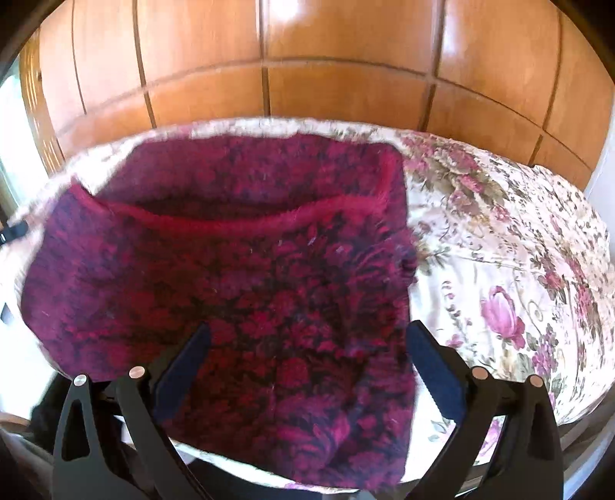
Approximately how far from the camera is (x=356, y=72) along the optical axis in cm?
40.3

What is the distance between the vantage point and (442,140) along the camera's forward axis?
1.370 ft

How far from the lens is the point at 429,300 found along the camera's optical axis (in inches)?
6.91

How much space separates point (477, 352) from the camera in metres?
0.14

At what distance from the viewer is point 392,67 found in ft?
1.23

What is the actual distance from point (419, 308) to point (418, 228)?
0.10 m

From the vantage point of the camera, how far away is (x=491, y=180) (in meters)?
0.33

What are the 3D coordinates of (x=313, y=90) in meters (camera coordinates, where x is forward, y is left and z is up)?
(0.453, -0.014, 0.393)

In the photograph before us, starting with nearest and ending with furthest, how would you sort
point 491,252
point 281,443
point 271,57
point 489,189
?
point 281,443 < point 491,252 < point 489,189 < point 271,57

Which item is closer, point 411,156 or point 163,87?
point 411,156

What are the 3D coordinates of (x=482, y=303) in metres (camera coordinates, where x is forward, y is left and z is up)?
(0.173, -0.165, -0.044)

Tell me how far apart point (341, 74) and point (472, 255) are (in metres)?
0.47

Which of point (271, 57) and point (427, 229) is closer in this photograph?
point (427, 229)

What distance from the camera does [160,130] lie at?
0.48 metres

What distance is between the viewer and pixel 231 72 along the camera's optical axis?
42.6cm

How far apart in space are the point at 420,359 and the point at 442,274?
0.13m

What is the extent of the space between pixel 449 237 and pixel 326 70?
0.46 m
